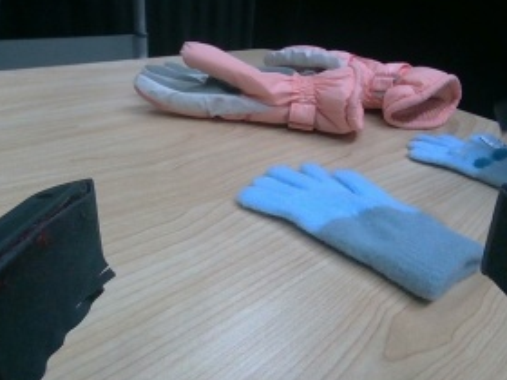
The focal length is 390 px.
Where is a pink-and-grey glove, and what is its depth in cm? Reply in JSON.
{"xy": [221, 87], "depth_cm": 35.1}
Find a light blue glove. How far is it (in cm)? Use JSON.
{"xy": [477, 156], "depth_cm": 31.9}
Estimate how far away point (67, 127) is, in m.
0.317
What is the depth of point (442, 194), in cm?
27.8
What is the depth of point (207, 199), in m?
0.243
